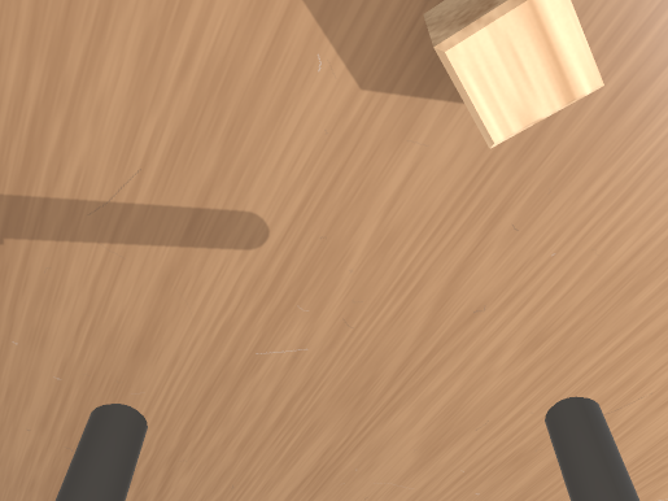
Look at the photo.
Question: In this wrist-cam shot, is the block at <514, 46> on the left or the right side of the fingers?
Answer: I'm going with right.

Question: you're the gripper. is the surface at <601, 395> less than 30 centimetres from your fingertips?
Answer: yes

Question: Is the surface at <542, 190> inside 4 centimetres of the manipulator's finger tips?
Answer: no

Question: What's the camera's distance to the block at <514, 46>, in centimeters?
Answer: 10.8 centimetres or so.

